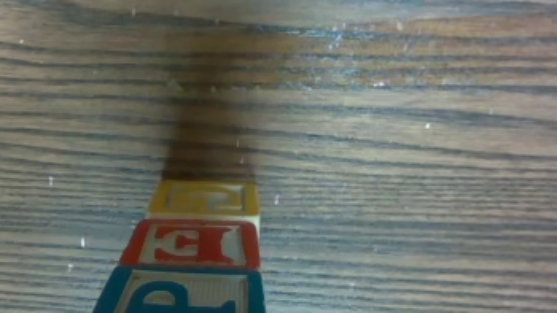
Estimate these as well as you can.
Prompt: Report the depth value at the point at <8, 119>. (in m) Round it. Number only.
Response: 0.15

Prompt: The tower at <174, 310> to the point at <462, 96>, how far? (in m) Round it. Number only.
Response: 0.11

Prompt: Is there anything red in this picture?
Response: Yes, there is something red near the bottom.

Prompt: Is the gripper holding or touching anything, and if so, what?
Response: can't tell, no gripper in view

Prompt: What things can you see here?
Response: yellow, red and blue letter blocks, wood-grain surface

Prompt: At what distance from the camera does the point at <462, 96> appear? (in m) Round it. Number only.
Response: 0.16

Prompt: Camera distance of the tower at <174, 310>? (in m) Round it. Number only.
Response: 0.08

